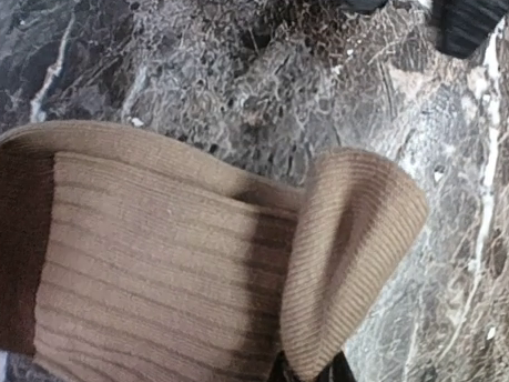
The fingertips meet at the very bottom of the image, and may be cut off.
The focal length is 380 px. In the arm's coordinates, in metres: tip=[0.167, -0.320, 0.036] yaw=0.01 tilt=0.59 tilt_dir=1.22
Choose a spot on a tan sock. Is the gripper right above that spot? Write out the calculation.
Tan sock: at (128, 260)
Spot straight below the gripper: (292, 336)
Offset right in the picture ≈ -0.054 m
Offset up in the picture ≈ 0.026 m
Picture right, in the arm's axes = (cos(yaw), sin(yaw)) = (cos(0.01), sin(0.01)) = (1.000, 0.010)
Picture up, in the arm's axes = (-sin(yaw), cos(yaw)) = (-0.010, 1.000)
Move = offset right × picture right + offset up × picture up = -0.054 × (1.000, 0.010) + 0.026 × (-0.010, 1.000) = (-0.054, 0.025) m
Goal = tip + move = (0.167, -0.320) + (-0.054, 0.025) = (0.113, -0.295) m
Distance to move = √((-0.054)² + 0.025²) = 0.060 m
Lined up (within 0.02 m)? 0.060 ≥ 0.02, so no
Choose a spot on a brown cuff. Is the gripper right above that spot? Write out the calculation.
Brown cuff: at (7, 188)
Spot straight below the gripper: (292, 336)
Offset right in the picture ≈ -0.098 m
Offset up in the picture ≈ 0.047 m
Picture right, in the arm's axes = (cos(yaw), sin(yaw)) = (cos(0.01), sin(0.01)) = (1.000, 0.010)
Picture up, in the arm's axes = (-sin(yaw), cos(yaw)) = (-0.010, 1.000)
Move = offset right × picture right + offset up × picture up = -0.098 × (1.000, 0.010) + 0.047 × (-0.010, 1.000) = (-0.098, 0.046) m
Goal = tip + move = (0.167, -0.320) + (-0.098, 0.046) = (0.069, -0.274) m
Distance to move = √((-0.098)² + 0.046²) = 0.108 m
Lined up (within 0.02 m)? 0.108 ≥ 0.02, so no
